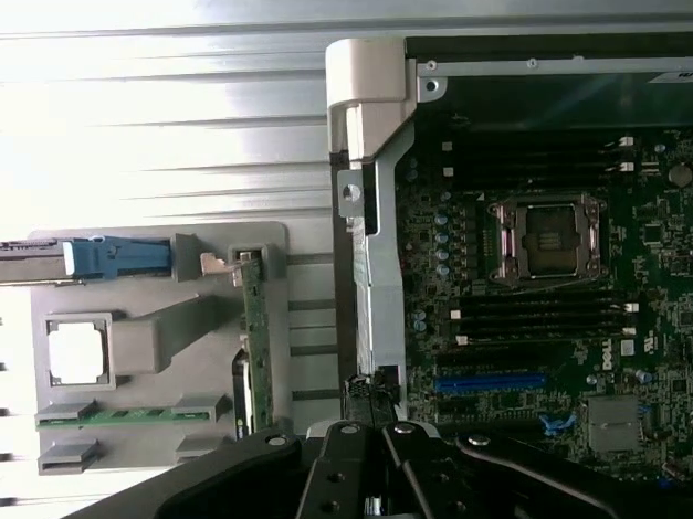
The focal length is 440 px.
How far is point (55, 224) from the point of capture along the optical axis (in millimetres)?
373

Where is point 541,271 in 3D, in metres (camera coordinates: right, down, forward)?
(0.162, 0.010, 0.360)

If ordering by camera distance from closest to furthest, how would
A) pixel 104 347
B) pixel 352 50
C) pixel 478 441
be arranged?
pixel 478 441
pixel 352 50
pixel 104 347

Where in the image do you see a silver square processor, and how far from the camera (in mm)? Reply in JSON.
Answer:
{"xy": [76, 353], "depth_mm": 352}

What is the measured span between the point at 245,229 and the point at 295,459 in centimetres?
29.4

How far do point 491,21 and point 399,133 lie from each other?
0.747 ft

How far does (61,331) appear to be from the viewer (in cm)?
35.2

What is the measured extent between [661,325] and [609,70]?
25.7 cm

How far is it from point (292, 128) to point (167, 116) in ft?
0.353

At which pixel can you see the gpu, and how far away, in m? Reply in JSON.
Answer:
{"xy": [253, 331], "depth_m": 0.305}

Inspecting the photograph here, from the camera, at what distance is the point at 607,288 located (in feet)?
1.195

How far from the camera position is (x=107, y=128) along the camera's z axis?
0.373m

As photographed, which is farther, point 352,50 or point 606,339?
point 606,339

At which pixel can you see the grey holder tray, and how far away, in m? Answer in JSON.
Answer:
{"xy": [161, 342], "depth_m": 0.235}

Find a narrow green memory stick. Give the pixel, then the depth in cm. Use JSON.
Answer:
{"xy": [135, 414], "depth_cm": 35.6}

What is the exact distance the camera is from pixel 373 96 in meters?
0.208

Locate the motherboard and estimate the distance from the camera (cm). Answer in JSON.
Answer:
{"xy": [547, 325], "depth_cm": 36.3}

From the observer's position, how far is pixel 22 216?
37.3cm

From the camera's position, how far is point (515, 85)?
23.2cm

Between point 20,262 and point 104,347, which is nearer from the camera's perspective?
point 20,262

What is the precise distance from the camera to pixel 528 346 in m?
0.365

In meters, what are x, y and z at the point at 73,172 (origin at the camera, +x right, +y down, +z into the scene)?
(-0.235, -0.075, 0.373)

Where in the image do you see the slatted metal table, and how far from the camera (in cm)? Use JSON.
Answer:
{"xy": [161, 104], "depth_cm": 37.3}
